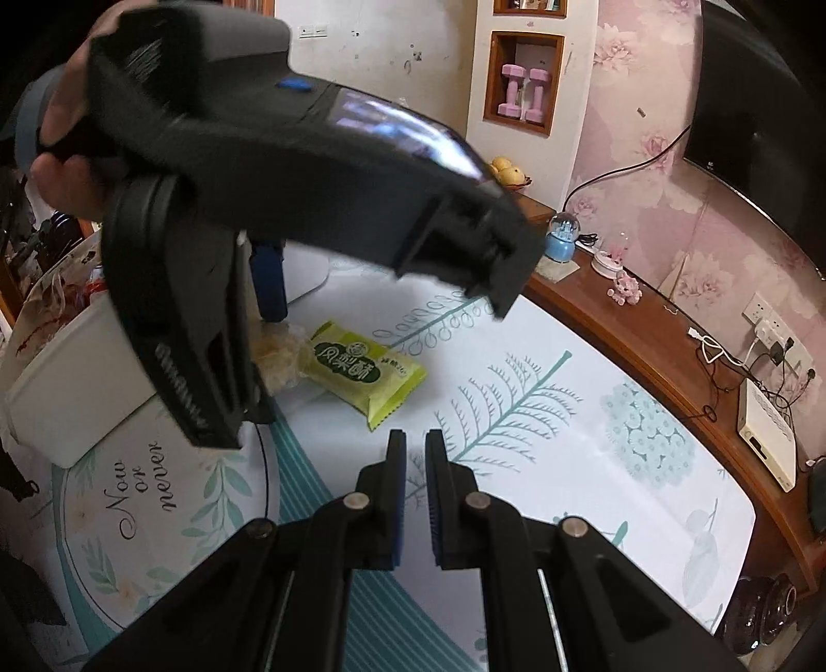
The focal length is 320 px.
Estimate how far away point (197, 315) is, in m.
0.066
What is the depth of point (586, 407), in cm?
17.8
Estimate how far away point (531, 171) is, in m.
0.891
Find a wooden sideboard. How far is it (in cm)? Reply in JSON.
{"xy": [644, 339], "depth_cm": 65.0}
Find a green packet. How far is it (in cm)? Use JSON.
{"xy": [362, 371], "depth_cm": 17.8}
